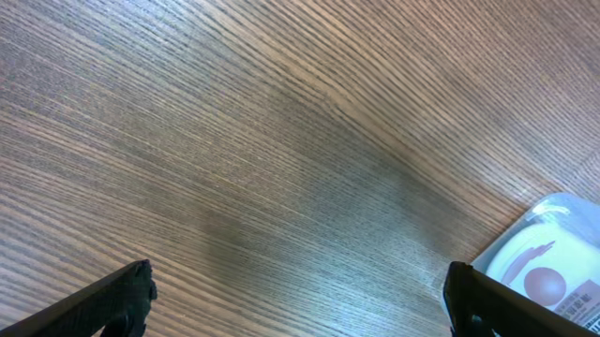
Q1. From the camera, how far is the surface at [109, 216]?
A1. Roughly 162mm from the viewpoint.

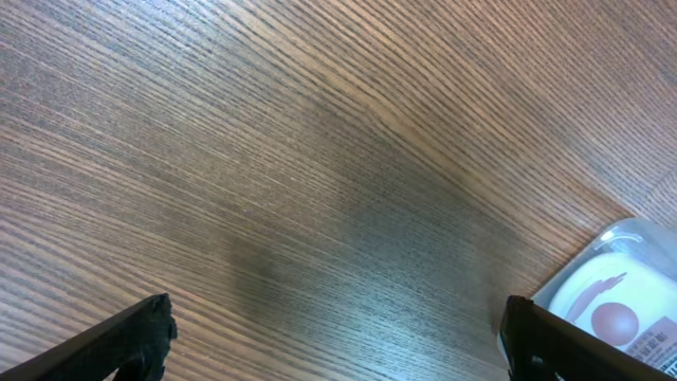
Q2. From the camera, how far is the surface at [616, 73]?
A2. Roughly 161mm from the viewpoint.

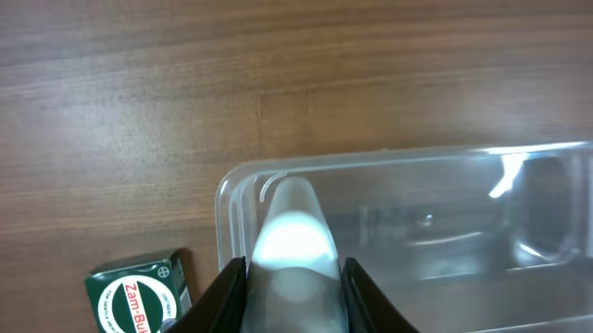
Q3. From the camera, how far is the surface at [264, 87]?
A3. Roughly 238mm from the viewpoint.

